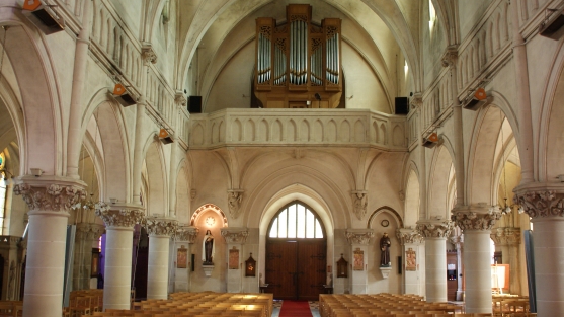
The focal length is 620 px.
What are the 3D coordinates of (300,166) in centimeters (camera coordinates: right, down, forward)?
(82, 36, 2799)

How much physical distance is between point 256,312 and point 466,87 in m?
8.50

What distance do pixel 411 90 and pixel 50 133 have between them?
17.5m

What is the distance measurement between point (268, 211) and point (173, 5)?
13334 mm

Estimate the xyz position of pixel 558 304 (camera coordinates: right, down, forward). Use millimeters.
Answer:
(5416, 2856, 12188)

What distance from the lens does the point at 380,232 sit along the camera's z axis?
28.3m

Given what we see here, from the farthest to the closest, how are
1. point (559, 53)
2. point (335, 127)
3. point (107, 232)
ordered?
point (335, 127)
point (107, 232)
point (559, 53)

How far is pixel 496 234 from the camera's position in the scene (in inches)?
1142

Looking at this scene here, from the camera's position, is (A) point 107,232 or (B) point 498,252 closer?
(A) point 107,232

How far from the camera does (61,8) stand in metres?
12.3

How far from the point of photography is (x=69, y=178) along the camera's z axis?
12.8m

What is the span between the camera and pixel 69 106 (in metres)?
13.3

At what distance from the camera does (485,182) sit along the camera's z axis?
17.3 meters

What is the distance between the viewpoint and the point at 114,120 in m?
16.8

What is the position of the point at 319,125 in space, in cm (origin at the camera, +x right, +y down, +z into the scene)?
(160, -143, 2642)

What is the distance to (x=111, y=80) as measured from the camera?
16.0 meters

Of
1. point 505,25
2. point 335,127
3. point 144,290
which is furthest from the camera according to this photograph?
point 144,290

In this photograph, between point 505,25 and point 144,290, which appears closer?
point 505,25

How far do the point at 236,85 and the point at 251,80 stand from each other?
784mm

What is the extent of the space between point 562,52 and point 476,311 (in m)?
8.16

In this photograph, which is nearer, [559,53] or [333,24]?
[559,53]

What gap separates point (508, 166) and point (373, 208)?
6.66 meters

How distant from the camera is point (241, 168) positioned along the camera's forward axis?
27569mm
